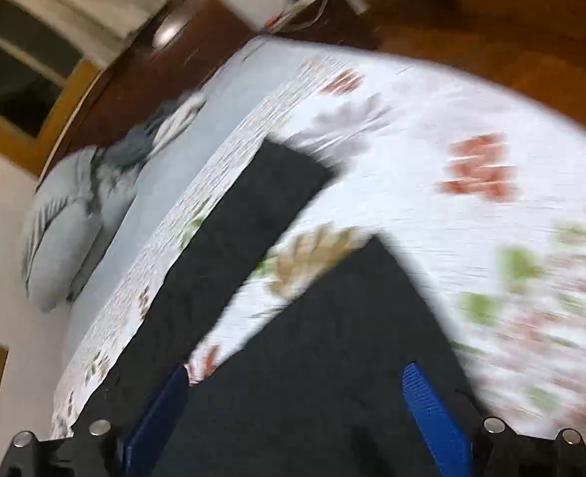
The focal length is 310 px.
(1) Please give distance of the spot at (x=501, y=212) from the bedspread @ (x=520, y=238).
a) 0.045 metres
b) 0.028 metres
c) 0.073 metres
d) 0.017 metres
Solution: b)
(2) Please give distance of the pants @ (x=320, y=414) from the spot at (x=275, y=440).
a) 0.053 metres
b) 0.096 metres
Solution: a)
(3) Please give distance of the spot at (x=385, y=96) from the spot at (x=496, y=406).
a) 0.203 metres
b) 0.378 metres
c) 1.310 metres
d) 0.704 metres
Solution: b)
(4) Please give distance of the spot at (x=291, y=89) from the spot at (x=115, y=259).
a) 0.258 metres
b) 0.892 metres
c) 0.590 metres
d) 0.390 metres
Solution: b)
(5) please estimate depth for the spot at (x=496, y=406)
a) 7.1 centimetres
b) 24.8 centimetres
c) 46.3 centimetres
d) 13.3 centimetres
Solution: d)
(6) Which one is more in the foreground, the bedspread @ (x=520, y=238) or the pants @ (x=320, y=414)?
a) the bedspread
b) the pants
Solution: a)
